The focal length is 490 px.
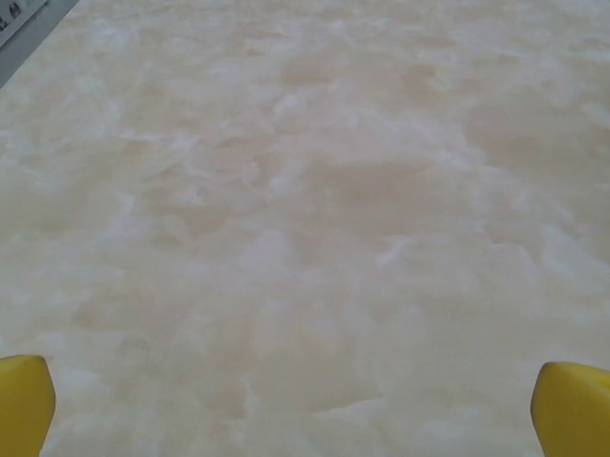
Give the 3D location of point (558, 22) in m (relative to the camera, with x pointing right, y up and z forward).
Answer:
(0.154, 0.125, 0.292)

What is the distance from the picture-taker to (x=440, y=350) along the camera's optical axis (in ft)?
0.541

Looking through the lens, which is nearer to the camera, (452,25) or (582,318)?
(582,318)

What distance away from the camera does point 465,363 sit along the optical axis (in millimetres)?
162

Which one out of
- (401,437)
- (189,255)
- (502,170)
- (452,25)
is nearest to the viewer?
(401,437)

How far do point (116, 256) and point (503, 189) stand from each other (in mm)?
164

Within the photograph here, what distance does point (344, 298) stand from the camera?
0.179m

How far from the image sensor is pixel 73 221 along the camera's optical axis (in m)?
0.206

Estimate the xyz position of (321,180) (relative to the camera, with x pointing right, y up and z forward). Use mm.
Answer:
(7, 22, 216)

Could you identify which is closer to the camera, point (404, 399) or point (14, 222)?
point (404, 399)

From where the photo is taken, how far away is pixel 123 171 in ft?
0.737

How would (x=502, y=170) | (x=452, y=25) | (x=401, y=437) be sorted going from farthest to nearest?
(x=452, y=25)
(x=502, y=170)
(x=401, y=437)

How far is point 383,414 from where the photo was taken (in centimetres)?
15.2

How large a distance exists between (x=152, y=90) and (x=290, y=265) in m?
0.144

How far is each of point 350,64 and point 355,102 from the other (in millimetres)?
36

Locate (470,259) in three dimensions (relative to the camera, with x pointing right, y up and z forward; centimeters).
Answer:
(6.3, -1.2, 18.7)

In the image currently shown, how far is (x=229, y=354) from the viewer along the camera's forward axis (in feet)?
0.545

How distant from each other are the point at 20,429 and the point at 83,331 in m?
0.093

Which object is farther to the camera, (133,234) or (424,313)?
(133,234)

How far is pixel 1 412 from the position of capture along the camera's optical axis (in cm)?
8.0

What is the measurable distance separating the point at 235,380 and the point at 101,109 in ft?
0.568

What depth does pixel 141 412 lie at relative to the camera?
0.155 metres

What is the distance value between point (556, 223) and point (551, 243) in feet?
0.035
